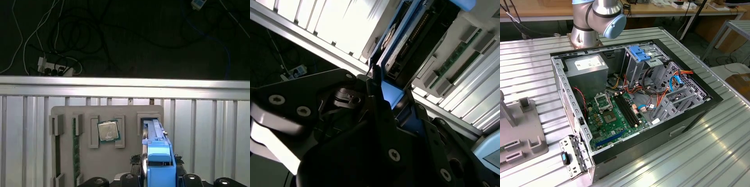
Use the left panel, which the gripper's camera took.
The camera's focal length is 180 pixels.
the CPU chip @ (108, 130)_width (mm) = 35
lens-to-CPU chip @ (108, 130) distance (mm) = 313
